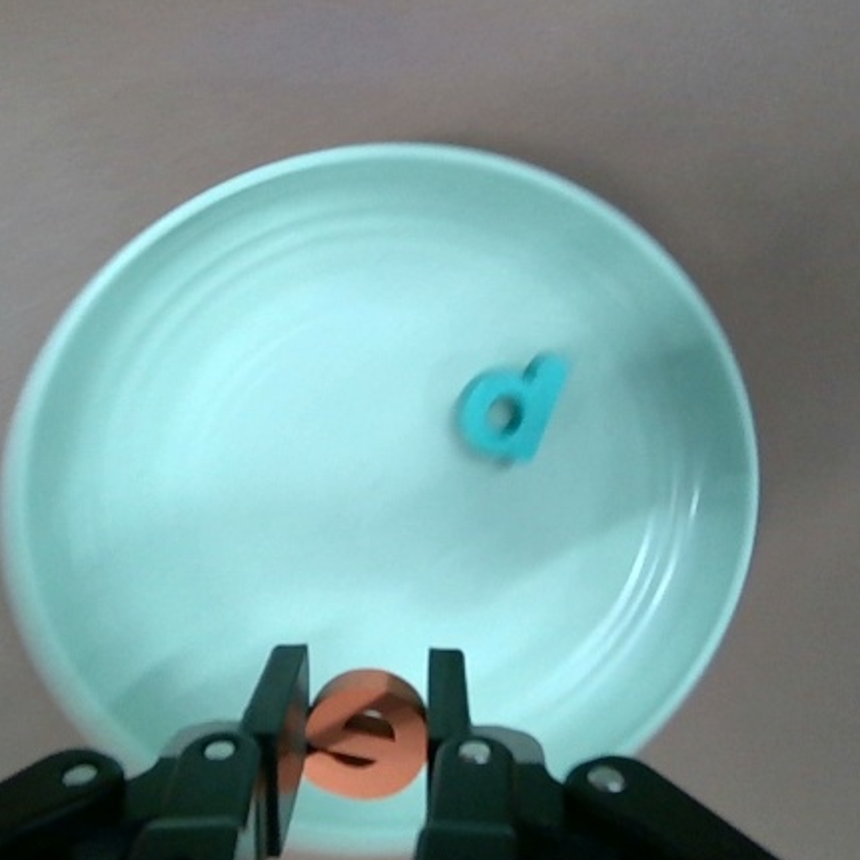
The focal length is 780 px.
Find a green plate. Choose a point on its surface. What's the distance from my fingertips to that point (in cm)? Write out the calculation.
Where the fingertips would meet: at (371, 695), depth ≈ 16.4 cm
Green plate: at (242, 471), depth ≈ 21.8 cm
Ahead = object depth - fingertip depth = 21.8 - 16.4 = 5.4 cm
Right of the fingertips ≈ -4.0 cm
Down from the fingertips ≈ -4.4 cm
Distance = √(ahead² + right² + down²) = √(5.4² + (-4.0)² + (-4.4)²) = 8.0 cm
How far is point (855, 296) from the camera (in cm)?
22.8
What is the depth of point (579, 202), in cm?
19.2
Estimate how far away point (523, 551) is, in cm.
23.3
